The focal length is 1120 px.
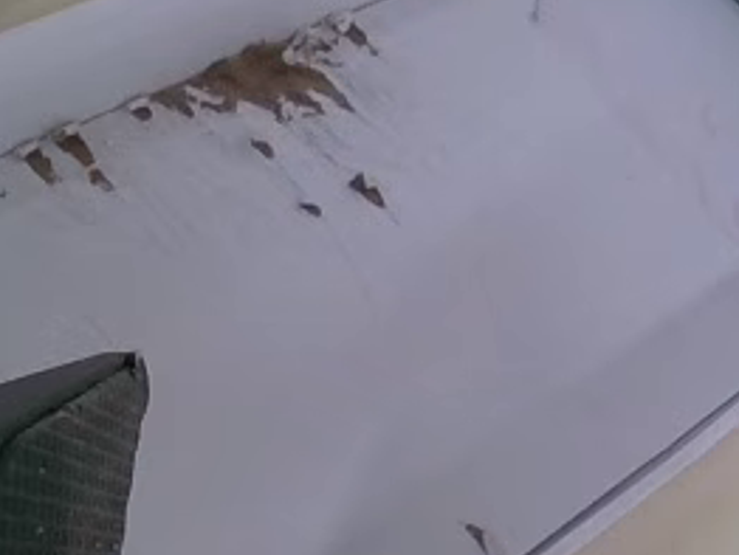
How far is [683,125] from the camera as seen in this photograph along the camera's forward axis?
0.224 m

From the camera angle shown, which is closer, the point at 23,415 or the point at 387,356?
the point at 23,415

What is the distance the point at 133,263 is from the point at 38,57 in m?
0.036

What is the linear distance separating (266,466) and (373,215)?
0.168ft

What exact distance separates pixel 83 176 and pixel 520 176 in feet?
0.257

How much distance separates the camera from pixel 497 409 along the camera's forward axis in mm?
180

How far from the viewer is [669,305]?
0.198 m

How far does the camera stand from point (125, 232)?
18.7cm

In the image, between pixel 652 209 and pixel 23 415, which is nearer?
pixel 23 415

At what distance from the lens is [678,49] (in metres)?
0.235

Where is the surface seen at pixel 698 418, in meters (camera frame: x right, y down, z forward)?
(0.056, 0.024, 0.185)

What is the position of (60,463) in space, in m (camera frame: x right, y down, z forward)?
(-0.022, 0.014, 0.082)

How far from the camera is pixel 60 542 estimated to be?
0.267 feet

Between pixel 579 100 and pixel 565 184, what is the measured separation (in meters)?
0.022

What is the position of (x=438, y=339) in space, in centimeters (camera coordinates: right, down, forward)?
(1.2, 1.0, 18.6)

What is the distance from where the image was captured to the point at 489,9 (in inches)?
9.16

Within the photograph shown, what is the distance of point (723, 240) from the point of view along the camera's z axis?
0.688 feet

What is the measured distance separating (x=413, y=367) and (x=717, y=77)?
0.332 feet

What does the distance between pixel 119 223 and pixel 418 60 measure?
6.9cm

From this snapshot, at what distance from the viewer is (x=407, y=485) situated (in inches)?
6.69
